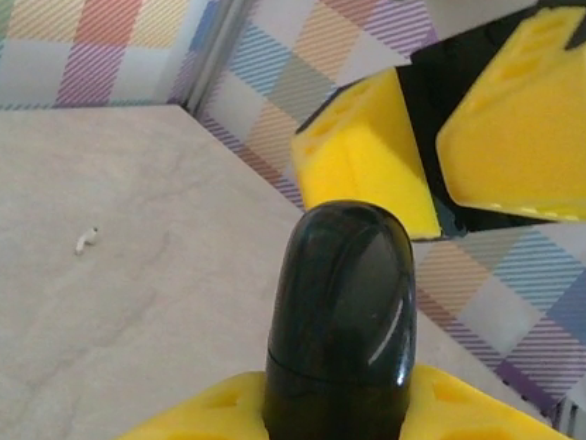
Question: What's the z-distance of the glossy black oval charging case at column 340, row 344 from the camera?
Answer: I'd say 6.8 centimetres.

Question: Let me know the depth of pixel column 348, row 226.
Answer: Around 7.5 centimetres.

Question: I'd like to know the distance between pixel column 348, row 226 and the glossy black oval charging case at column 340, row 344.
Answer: Best guess: 1.6 centimetres.

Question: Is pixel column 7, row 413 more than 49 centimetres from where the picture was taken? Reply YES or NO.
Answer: NO.

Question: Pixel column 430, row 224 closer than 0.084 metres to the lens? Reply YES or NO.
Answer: NO.

